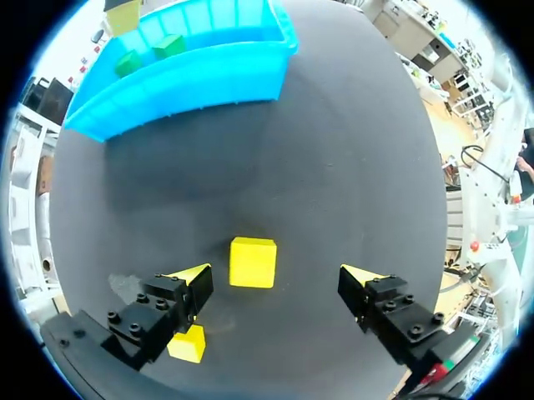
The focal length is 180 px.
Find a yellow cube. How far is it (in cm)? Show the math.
Pixel: (253, 262)
Opposite edges: (229, 261), (275, 264)
Apparent span = √((275 - 229)² + (264 - 261)²) = 46 px
Real span ≈ 3.0 cm
Depth = focal length · real span / apparent span = 180 · 3.0 / 46 = 11.7 cm
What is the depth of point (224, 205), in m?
0.140
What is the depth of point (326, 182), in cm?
15.0
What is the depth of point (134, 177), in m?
0.132
